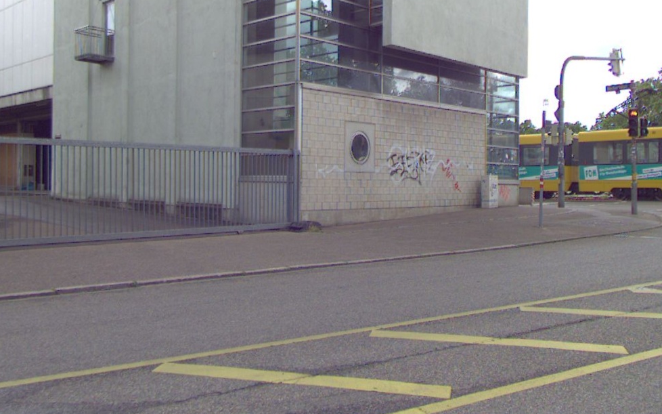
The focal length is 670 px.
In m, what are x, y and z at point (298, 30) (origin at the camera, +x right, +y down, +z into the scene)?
(-0.89, -4.51, 17.55)

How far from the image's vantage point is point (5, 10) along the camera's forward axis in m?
33.8

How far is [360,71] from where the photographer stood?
64.6 feet

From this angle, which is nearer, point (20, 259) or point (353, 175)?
point (20, 259)

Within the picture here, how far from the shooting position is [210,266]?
1031 cm

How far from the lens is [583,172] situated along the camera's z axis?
1377 inches

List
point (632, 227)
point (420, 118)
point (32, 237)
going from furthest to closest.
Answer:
point (420, 118), point (632, 227), point (32, 237)

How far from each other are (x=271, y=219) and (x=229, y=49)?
17.3 feet

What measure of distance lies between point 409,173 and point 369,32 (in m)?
4.47

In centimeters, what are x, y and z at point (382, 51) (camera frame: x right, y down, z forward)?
(154, -454, 2009)

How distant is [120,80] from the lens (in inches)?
907

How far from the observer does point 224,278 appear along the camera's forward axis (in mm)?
9433

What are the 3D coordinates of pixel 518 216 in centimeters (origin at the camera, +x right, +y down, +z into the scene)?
(518, 24, 1877)

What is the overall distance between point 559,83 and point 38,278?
73.9 feet

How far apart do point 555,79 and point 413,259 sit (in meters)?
18.0

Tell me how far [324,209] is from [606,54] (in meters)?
18.7

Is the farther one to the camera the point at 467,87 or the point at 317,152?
the point at 467,87

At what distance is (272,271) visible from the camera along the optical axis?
9.96 meters

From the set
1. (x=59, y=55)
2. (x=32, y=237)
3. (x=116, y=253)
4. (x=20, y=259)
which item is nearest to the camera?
(x=20, y=259)

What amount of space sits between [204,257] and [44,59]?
23.8 m

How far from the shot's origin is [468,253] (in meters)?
12.0

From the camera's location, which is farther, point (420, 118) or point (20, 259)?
point (420, 118)

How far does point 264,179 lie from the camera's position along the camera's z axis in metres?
18.2
